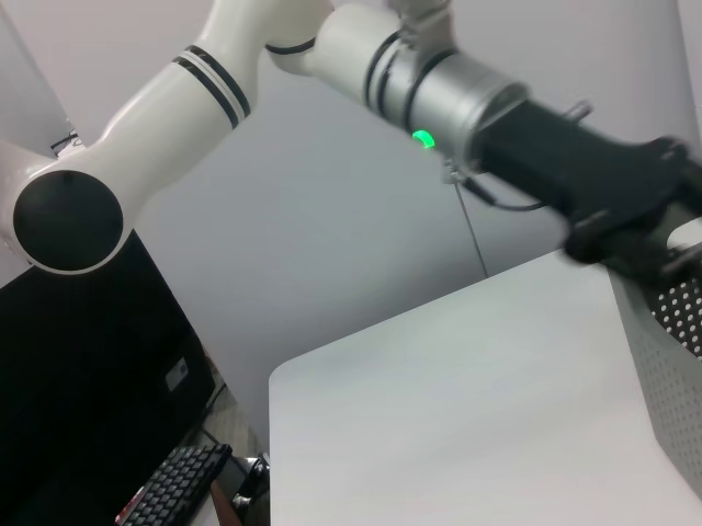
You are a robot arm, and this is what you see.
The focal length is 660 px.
The distance from the camera to pixel 399,246 is 34.0 inches.
The distance from the camera to pixel 261,397 is 38.2 inches.
The distance from the camera to pixel 63,386 is 31.6 inches.
The distance from the camera to pixel 553,228 is 34.2 inches.
The distance from the camera to pixel 407,192 is 32.6 inches.
The distance from the camera to pixel 348,127 is 30.9 inches.
As the crow flies, pixel 63,386 to pixel 261,397 is 10.8 inches.
